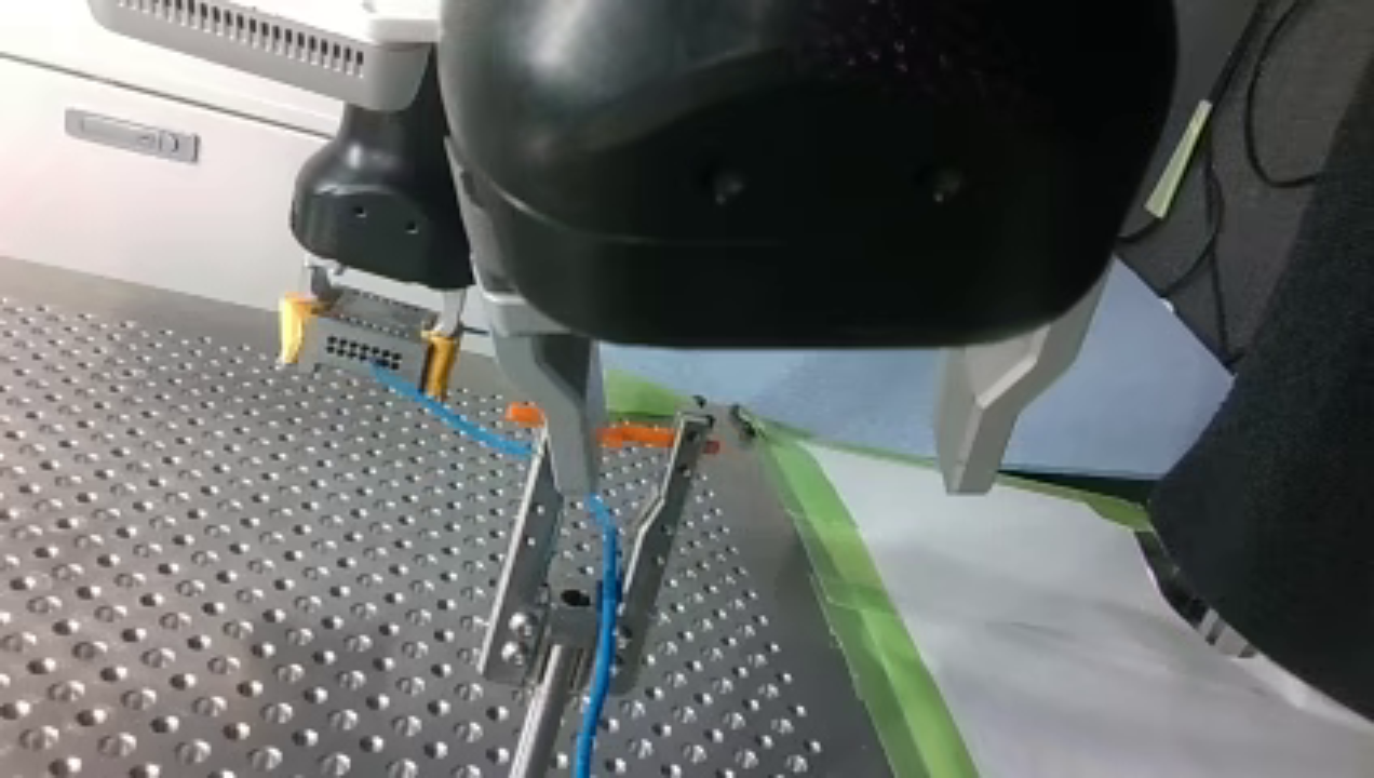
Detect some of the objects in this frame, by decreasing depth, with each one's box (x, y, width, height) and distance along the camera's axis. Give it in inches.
1. green tape: [606, 370, 84, 48]; 24.9 in
2. green tape: [765, 434, 210, 344]; 15.9 in
3. metal bracket: [480, 431, 84, 253]; 7.6 in
4. metal bracket: [612, 412, 101, 282]; 7.5 in

